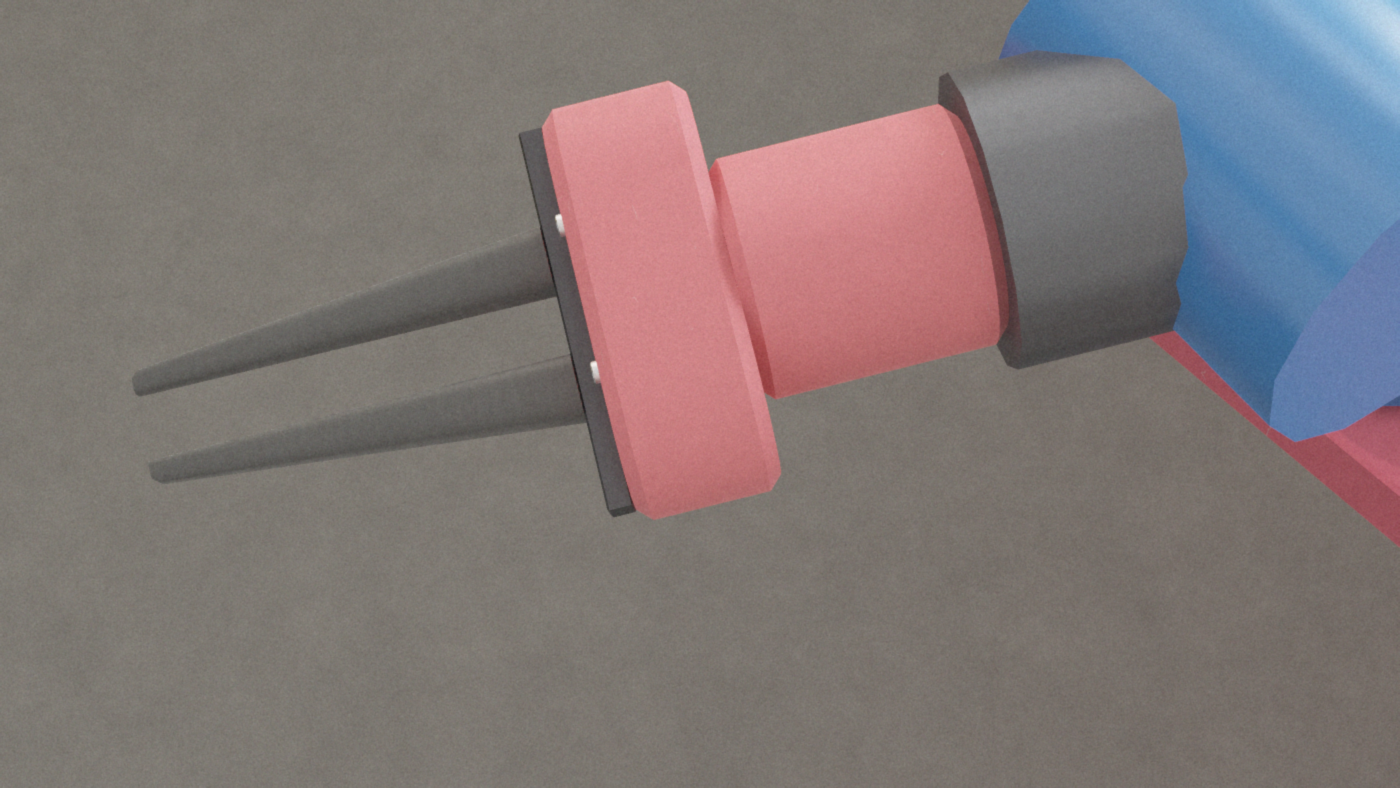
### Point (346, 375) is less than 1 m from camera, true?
No

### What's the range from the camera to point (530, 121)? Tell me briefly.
In this image, the depth of point (530, 121) is roughly 2.047 m.

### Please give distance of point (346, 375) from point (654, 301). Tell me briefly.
The distance separating point (346, 375) and point (654, 301) is roughly 1.431 m.

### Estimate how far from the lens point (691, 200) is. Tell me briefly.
The depth of point (691, 200) is 0.474 m.

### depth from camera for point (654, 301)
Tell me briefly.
Relative to the camera, point (654, 301) sits at a depth of 0.470 m.

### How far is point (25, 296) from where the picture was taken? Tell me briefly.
Relative to the camera, point (25, 296) sits at a depth of 1.918 m.

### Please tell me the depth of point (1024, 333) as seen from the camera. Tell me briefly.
The distance between the lens and point (1024, 333) is 0.476 m.

